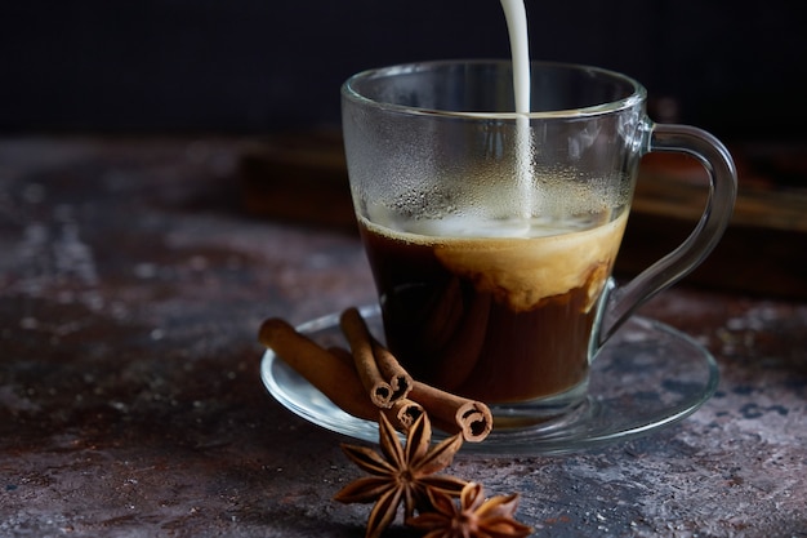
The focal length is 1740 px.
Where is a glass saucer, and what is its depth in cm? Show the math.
Position in the image: (609, 410)
Opposite edges: (272, 395), (713, 387)
Apparent size = sqrt((713 - 272)^2 + (395 - 387)^2) = 441 px
Real size: about 13.1 cm
Depth = focal length * real size / apparent size = 1740 * 13.1 / 441 = 51.7 cm
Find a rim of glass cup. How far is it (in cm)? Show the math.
Position in the image: (476, 114)
Opposite edges: (342, 85), (646, 93)
Apparent size = sqrt((646 - 342)^2 + (93 - 85)^2) = 304 px
Real size: about 8.7 cm
Depth = focal length * real size / apparent size = 1740 * 8.7 / 304 = 49.8 cm
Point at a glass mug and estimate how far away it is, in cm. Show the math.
Position in the image: (508, 219)
Opposite edges: (462, 61), (566, 409)
Apparent size = sqrt((566 - 462)^2 + (409 - 61)^2) = 363 px
Real size: about 10.3 cm
Depth = focal length * real size / apparent size = 1740 * 10.3 / 363 = 49.4 cm
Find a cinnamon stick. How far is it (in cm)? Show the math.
Position in the image: (330, 374)
Opposite edges: (261, 327), (408, 427)
Apparent size = sqrt((408 - 261)^2 + (427 - 327)^2) = 178 px
Real size: about 5.2 cm
Depth = focal length * real size / apparent size = 1740 * 5.2 / 178 = 50.8 cm
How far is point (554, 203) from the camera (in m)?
0.483
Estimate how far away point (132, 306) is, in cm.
61.7
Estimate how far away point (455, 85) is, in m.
0.536
